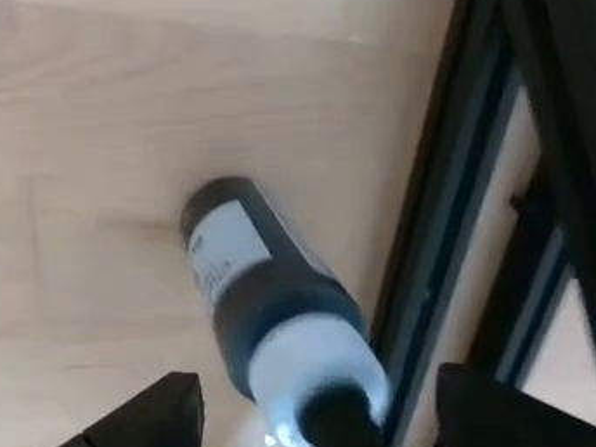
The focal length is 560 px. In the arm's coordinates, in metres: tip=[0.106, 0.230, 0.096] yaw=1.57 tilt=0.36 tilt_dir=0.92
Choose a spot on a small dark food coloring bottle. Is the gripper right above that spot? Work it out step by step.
Small dark food coloring bottle: at (286, 314)
Going straight down, the gripper lands at: (253, 260)
Offset right in the picture ≈ 0.004 m
Offset up in the picture ≈ -0.007 m
Picture right, in the arm's axes = (cos(yaw), sin(yaw)) = (cos(1.57), sin(1.57)) = (0.001, 1.000)
Picture up, in the arm's axes = (-sin(yaw), cos(yaw)) = (-1.000, 0.001)
Move = offset right × picture right + offset up × picture up = 0.004 × (0.001, 1.000) + (-0.007) × (-1.000, 0.001) = (0.007, 0.004) m
Target = tip + move = (0.106, 0.230) + (0.007, 0.004) = (0.113, 0.234) m
Length of the move = √(0.007² + 0.004²) = 0.008 m
Lined up (within 0.02 m)? 0.008 < 0.02, so yes
